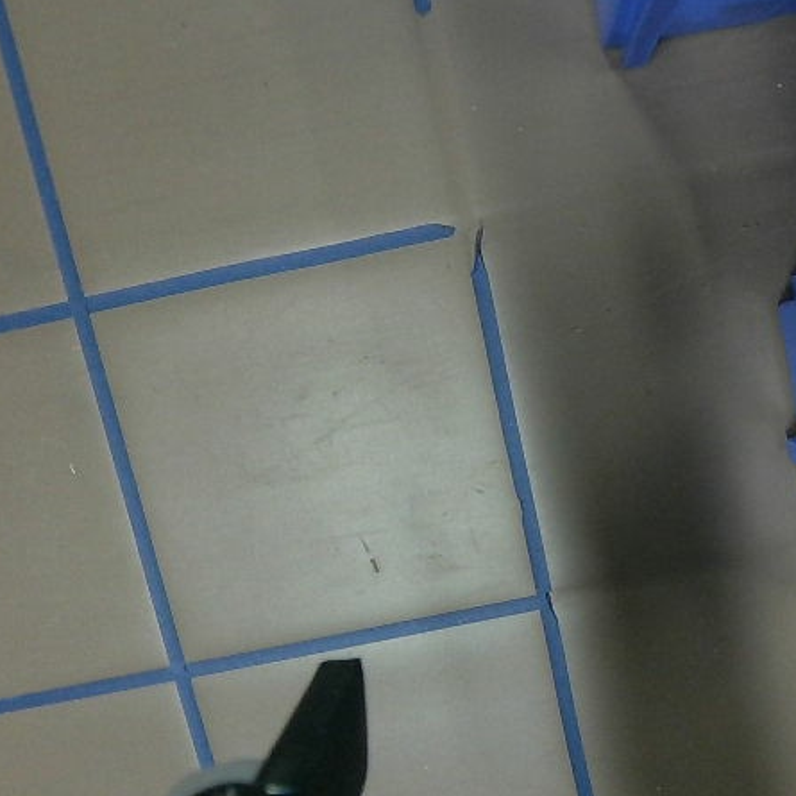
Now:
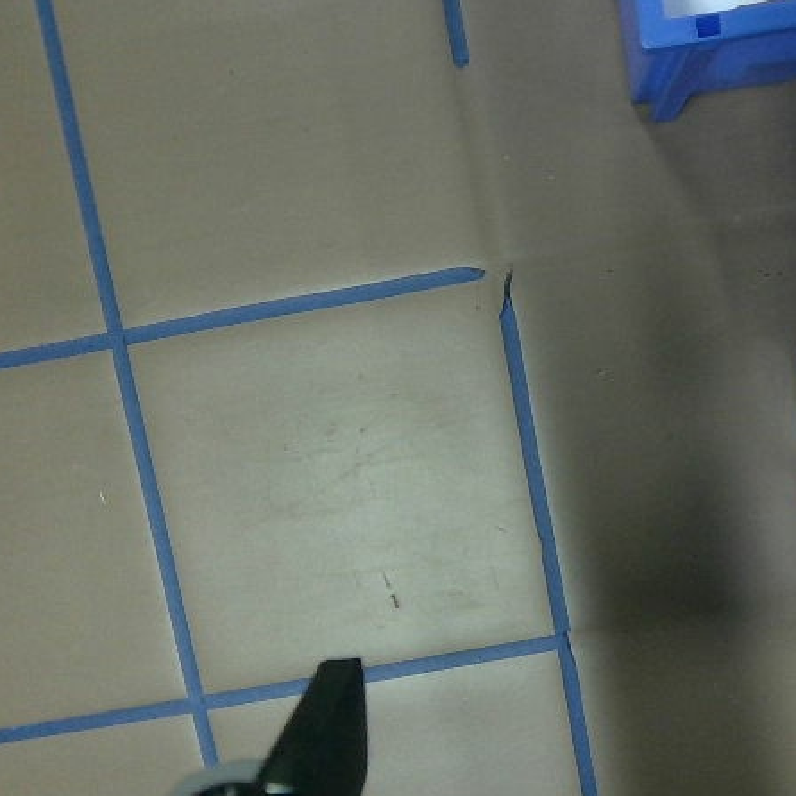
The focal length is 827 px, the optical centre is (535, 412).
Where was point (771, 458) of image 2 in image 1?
[752, 412]
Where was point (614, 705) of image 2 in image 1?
[598, 663]
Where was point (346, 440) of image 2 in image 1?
[319, 405]
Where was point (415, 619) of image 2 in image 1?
[396, 583]
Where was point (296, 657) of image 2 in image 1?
[277, 624]
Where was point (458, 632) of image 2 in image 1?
[440, 595]
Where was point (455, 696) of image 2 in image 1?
[438, 659]
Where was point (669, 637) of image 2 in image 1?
[652, 595]
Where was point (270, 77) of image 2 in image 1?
[225, 29]
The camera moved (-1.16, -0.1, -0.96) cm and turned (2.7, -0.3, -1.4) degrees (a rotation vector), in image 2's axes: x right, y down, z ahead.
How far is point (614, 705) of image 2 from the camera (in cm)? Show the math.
In image 1: (598, 663)
Lens distortion: small
Without the rotation = (598, 663) rotated by (-2.7, 0.3, 1.4) degrees = (597, 708)
Shift in x = 597 - 614 = -17 px
Pixels from centre = 597 - 535 = 62 px
Depth = (focal length · move right - pixels from centre · move ahead) / shift = (827 · (-1.16) - 62 · (-0.96)) / (-17) = (-959.32 - (-59.52)) / (-17) = -899.8 / (-17) = 52.9 cm
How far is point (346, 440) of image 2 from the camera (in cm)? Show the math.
In image 1: (319, 405)
Lens distortion: small
Without the rotation = (319, 405) rotated by (-2.7, 0.3, 1.4) degrees = (323, 439)
Shift in x = 323 - 346 = -23 px
Pixels from centre = 323 - 535 = -212 px
Depth = (focal length · move right - pixels from centre · move ahead) / shift = (827 · (-1.16) - (-212) · (-0.96)) / (-23) = (-959.32 - 203.52) / (-23) = -1162.84 / (-23) = 50.6 cm
